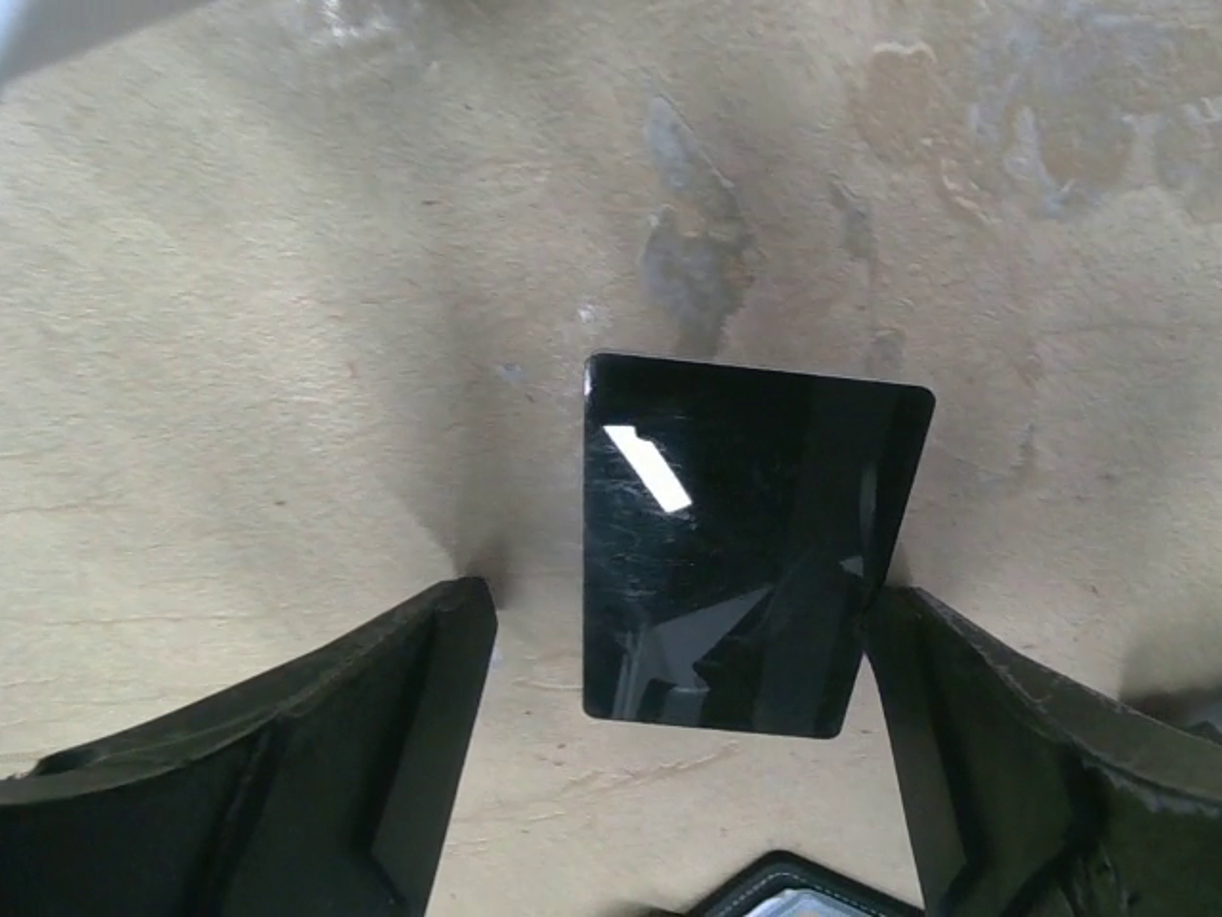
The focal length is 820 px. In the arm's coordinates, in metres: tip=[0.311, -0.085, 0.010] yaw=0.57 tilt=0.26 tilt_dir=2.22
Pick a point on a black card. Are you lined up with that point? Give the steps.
Black card: at (749, 463)
Spot straight below the gripper: (681, 595)
Gap right in the image ≈ 0.011 m
Gap up in the image ≈ 0.028 m
Image right, in the arm's axes = (cos(yaw), sin(yaw)) = (cos(0.57), sin(0.57)) = (0.842, 0.540)
Image up, in the arm's axes = (-sin(yaw), cos(yaw)) = (-0.540, 0.842)
Move = gap right × image right + gap up × image up = 0.011 × (0.842, 0.540) + 0.028 × (-0.540, 0.842) = (-0.006, 0.030) m
Goal = tip + move = (0.311, -0.085) + (-0.006, 0.030) = (0.305, -0.055) m
Length of the move = √((-0.006)² + 0.030²) = 0.031 m
Lined up (within 0.02 m)? 0.031 ≥ 0.02, so no
